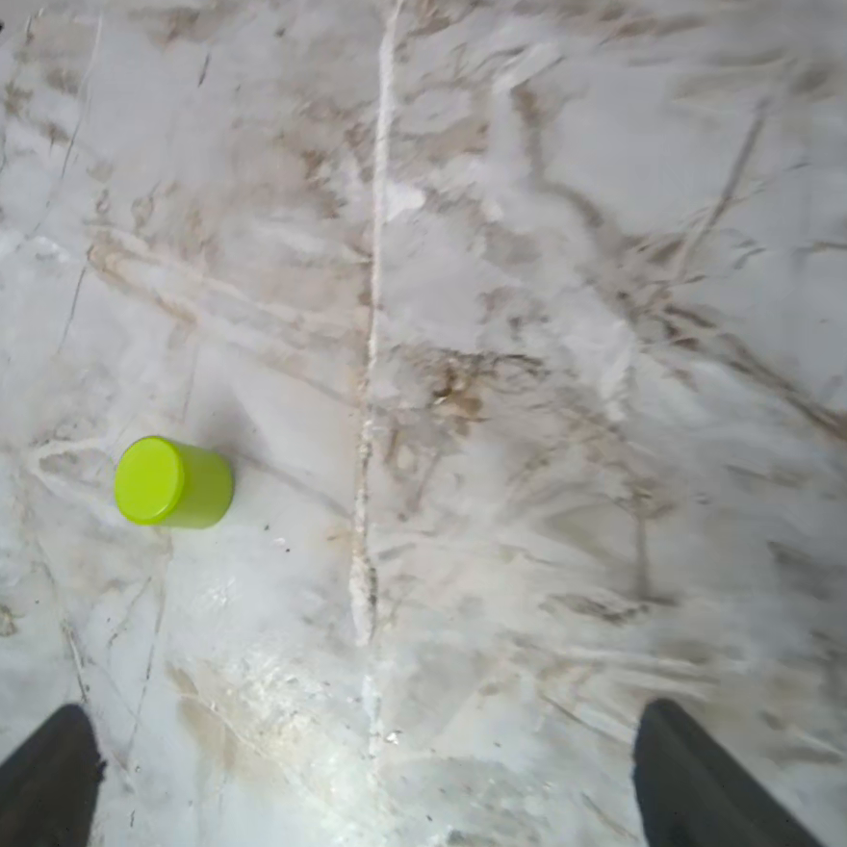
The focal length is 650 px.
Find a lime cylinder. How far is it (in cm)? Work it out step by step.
Pixel: (172, 484)
Edges: (113, 478), (234, 487)
Size in the image = √((234 - 113)² + (487 - 478)²) = 121 px
Actual size ≈ 4.5 cm
Depth = focal length · actual size / size in the image = 650 · 4.5 / 121 = 24.2 cm
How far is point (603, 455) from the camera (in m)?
0.22
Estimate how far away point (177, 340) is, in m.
0.29
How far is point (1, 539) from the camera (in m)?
0.29
